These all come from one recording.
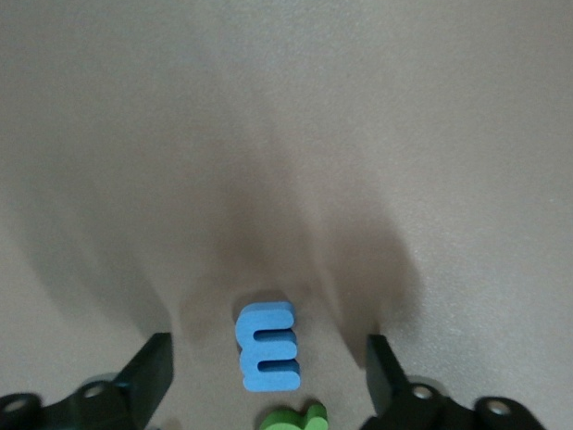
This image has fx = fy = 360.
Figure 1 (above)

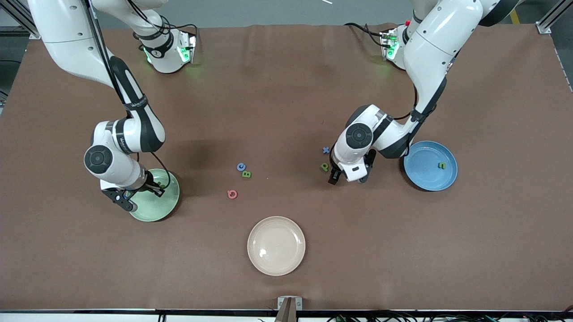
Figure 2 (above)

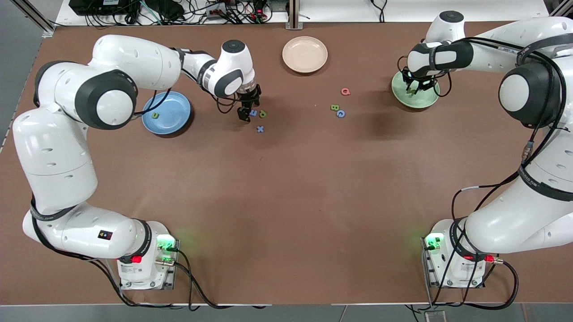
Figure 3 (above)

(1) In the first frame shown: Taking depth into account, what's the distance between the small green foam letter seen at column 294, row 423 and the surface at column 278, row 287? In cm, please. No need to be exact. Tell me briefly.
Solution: About 6 centimeters apart.
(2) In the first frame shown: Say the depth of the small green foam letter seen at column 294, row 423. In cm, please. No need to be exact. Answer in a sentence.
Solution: Its depth is about 15 centimeters.
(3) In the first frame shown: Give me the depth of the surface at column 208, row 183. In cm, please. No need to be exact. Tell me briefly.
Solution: Depth: 14 centimeters.
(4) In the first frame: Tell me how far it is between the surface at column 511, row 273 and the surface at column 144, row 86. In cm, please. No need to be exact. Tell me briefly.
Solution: About 16 centimeters.
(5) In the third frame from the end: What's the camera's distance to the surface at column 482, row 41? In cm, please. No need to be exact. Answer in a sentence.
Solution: I'd say 12 centimeters.
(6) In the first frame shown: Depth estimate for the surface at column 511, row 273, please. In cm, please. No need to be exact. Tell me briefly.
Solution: 14 centimeters, roughly.
